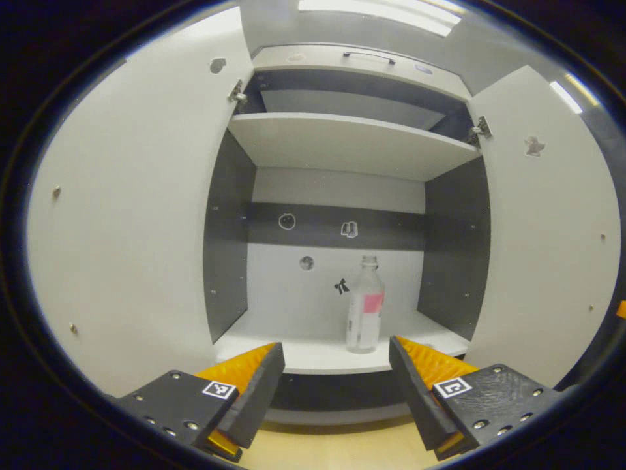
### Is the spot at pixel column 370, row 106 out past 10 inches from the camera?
Yes.

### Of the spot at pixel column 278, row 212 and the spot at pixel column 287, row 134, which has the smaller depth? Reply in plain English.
Should be the spot at pixel column 287, row 134.

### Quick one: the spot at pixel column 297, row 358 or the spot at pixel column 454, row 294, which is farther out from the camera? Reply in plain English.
That's the spot at pixel column 454, row 294.

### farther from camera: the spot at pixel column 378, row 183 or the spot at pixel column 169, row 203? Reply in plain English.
The farther one is the spot at pixel column 378, row 183.

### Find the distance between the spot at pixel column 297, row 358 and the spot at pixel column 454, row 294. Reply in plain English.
My estimate is 15.3 inches.

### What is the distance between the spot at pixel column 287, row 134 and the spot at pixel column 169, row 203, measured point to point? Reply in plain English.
About 11.0 inches, straight-line.

